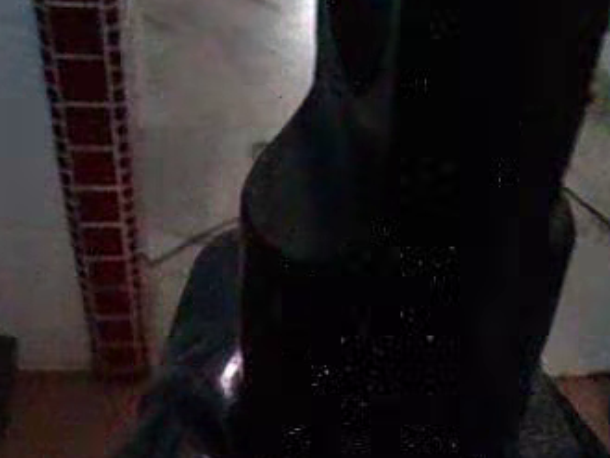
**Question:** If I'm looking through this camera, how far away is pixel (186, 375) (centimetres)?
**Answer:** 7.0 cm

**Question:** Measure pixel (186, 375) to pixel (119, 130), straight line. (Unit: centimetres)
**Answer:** 70.3 cm

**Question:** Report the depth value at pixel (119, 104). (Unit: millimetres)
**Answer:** 725 mm

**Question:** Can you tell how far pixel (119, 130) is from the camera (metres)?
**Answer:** 0.744 m

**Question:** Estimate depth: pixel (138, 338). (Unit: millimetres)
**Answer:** 931 mm

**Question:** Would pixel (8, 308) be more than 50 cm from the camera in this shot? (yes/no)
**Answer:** yes

